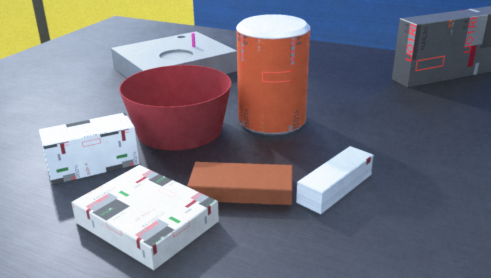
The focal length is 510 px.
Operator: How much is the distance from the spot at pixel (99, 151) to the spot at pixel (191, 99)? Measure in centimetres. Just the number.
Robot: 15.2
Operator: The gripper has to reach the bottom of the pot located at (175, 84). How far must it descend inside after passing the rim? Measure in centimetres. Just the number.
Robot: 4.6
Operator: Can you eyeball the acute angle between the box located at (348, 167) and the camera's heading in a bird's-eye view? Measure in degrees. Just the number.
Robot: 43
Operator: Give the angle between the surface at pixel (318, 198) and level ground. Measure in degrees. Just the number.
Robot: 90
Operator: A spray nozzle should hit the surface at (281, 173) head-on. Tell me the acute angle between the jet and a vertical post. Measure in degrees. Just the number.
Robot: 0
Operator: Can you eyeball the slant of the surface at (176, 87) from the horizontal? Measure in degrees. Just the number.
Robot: 77
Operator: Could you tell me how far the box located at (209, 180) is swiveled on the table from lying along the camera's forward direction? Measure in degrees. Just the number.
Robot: 85
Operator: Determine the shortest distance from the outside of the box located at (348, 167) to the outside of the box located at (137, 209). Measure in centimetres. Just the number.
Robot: 6.8
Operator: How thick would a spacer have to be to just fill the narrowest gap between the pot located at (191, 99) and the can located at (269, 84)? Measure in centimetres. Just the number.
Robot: 0.8
